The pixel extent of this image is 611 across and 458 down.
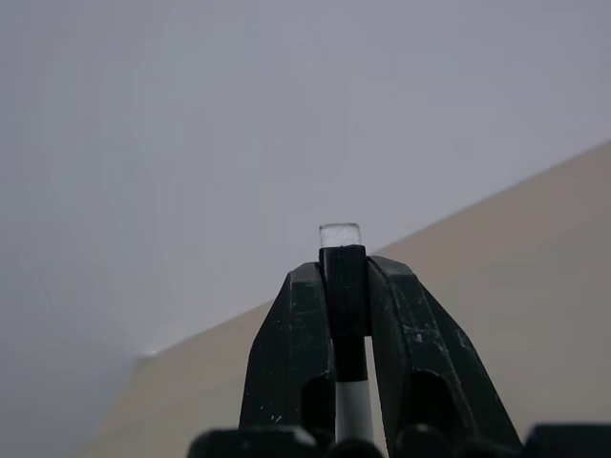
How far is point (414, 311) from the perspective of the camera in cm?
7.2

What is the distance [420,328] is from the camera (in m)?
0.07

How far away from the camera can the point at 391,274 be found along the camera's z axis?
3.34 inches

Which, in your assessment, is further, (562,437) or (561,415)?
(561,415)

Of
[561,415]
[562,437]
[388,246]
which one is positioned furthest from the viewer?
[388,246]

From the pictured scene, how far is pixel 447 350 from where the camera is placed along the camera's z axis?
0.213 feet

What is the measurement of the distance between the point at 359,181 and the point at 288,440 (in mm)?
578

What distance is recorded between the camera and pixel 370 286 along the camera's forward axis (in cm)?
9.3

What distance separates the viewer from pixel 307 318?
0.235 feet

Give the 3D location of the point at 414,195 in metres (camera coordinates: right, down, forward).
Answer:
(0.180, -0.060, 0.622)

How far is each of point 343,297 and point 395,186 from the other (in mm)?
550

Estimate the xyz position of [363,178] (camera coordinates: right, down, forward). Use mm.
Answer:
(93, -85, 611)

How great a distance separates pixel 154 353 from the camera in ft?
2.21

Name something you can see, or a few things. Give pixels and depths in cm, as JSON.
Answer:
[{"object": "marker", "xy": [344, 287], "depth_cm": 9.4}]

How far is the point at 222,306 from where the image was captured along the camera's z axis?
2.153 ft

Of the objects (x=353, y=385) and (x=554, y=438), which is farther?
(x=353, y=385)

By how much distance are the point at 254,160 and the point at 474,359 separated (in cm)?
55.8

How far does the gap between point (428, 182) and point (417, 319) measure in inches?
23.05
